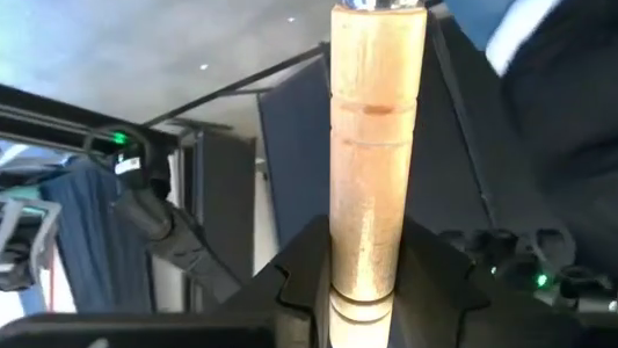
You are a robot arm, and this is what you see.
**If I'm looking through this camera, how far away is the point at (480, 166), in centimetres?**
Its depth is about 158.1 centimetres.

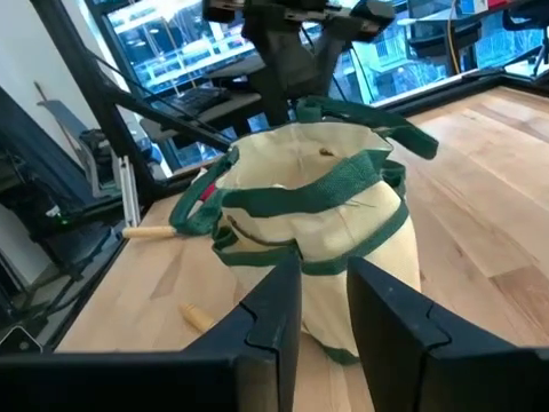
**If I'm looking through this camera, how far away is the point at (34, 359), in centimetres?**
Its depth is about 3.6 centimetres.

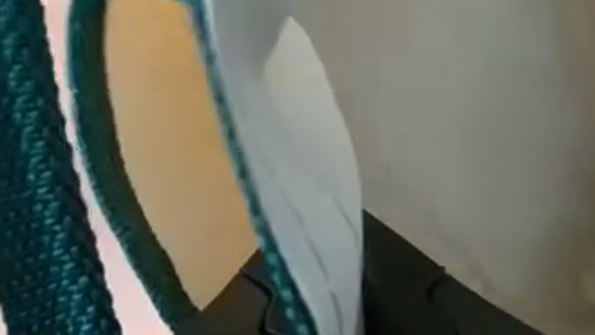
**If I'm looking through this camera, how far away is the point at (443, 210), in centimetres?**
Its depth is about 19.0 centimetres.

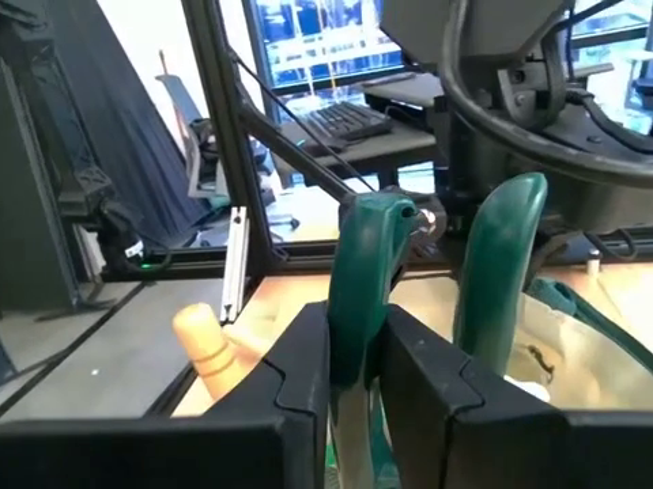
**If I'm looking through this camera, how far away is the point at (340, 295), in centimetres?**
Its depth is about 9.4 centimetres.

